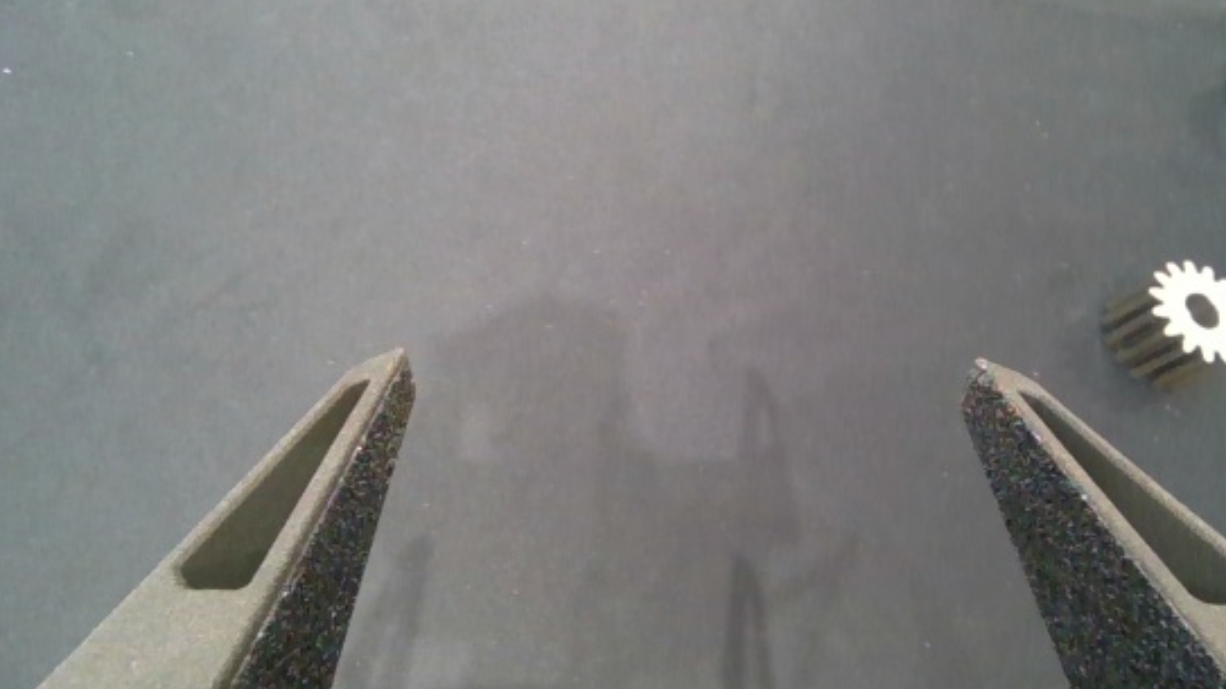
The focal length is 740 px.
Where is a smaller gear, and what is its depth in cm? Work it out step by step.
Location: (1177, 324)
Edge pixels: (1156, 271), (1196, 372)
Span in pixels = √((1196 − 1156)² + (372 − 271)²) = 109 px
Actual span ≈ 4.1 cm
Depth = focal length × actual span / span in pixels = 740 × 4.1 / 109 = 27.8 cm
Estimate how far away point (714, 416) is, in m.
0.24
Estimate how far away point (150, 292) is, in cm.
22.3
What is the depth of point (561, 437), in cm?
23.1
